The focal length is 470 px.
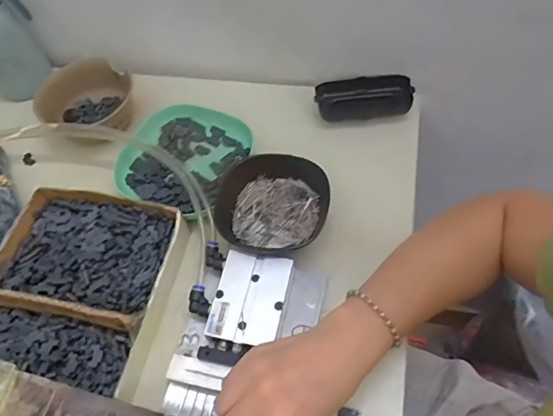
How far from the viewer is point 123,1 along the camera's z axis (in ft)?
1.889

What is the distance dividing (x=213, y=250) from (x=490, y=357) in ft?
2.131

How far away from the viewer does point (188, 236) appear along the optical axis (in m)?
0.486

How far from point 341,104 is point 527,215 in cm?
25.5

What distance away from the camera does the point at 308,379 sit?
0.323m

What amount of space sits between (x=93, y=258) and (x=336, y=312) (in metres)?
0.242

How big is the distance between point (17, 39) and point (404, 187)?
1.632 ft

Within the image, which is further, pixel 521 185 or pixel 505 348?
pixel 505 348

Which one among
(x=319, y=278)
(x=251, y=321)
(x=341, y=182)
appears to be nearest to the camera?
(x=251, y=321)

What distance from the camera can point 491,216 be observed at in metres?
0.368

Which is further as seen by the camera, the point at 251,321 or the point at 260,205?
the point at 260,205

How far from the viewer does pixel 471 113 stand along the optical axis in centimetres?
50.4

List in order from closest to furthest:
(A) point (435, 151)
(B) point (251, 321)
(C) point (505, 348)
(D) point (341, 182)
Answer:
(B) point (251, 321), (D) point (341, 182), (A) point (435, 151), (C) point (505, 348)

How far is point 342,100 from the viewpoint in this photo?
54.9 cm

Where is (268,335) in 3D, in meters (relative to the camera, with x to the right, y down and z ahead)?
(-0.006, 0.107, 0.394)

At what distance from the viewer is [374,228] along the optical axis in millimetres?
589

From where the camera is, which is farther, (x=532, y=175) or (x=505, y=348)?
(x=505, y=348)

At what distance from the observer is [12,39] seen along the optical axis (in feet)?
1.861

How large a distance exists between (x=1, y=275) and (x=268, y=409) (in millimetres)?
300

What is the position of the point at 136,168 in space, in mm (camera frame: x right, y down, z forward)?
(-157, -45, 527)

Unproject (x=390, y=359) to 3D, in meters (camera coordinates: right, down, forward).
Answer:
(0.097, 0.128, 0.398)

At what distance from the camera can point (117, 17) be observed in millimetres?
594

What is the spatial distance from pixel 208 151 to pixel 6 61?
0.280 meters
